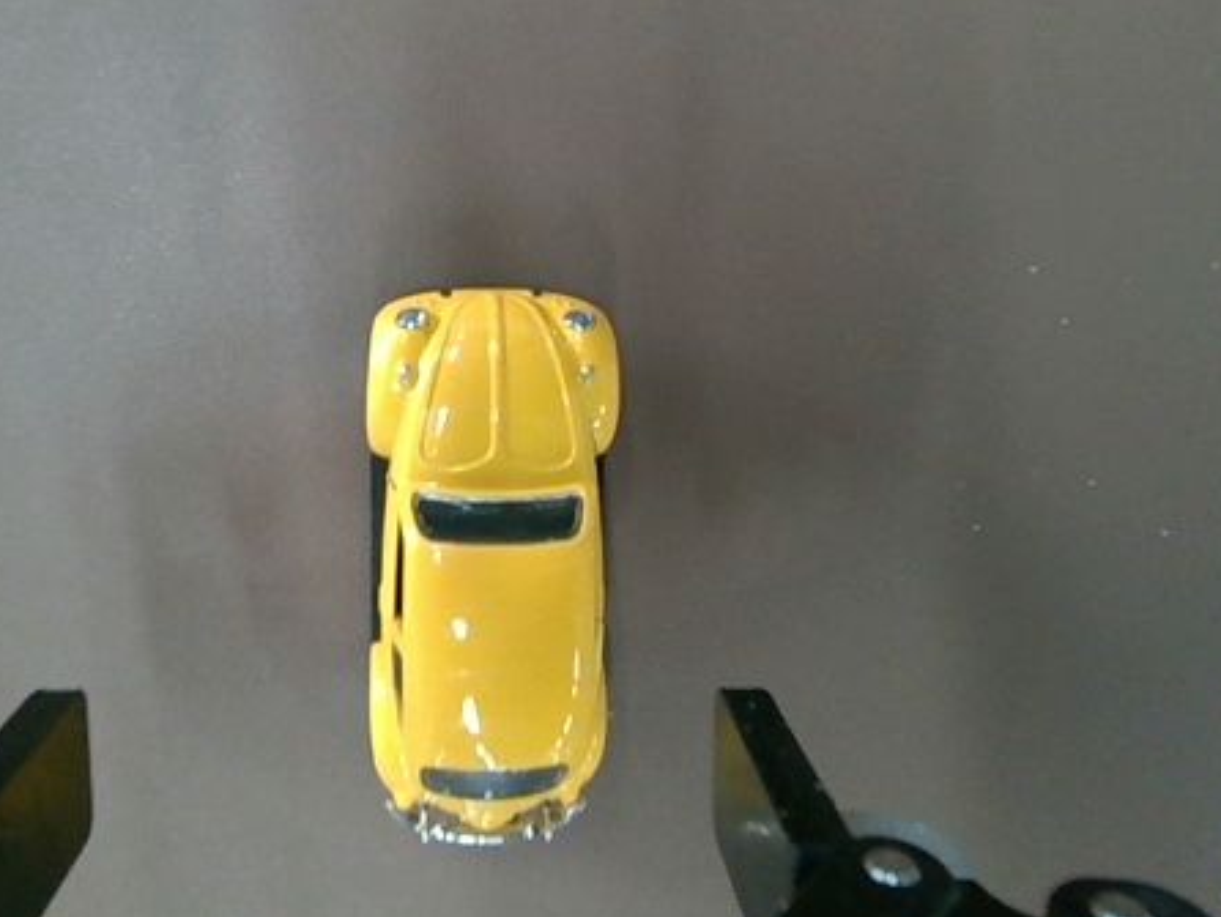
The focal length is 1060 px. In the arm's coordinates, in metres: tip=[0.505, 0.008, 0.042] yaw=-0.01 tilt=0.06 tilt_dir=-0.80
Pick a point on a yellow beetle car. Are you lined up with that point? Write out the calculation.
Yellow beetle car: at (491, 379)
Going straight down, the gripper lands at: (406, 649)
Error right in the image ~ 0.017 m
Error up in the image ~ 0.046 m
Image right, in the arm's axes = (cos(yaw), sin(yaw)) = (cos(-0.01), sin(-0.01)) = (1.000, -0.010)
Image up, in the arm's axes = (-sin(yaw), cos(yaw)) = (0.010, 1.000)
Move = error right * image right + error up * image up = 0.017 * (1.000, -0.010) + 0.046 * (0.010, 1.000) = (0.017, 0.046) m
Goal = tip + move = (0.505, 0.008) + (0.017, 0.046) = (0.522, 0.054) m
Length of the move = sqrt(0.017**2 + 0.046**2) = 0.049 m
Lined up (within 0.02 m)? 0.049 >= 0.02, so no
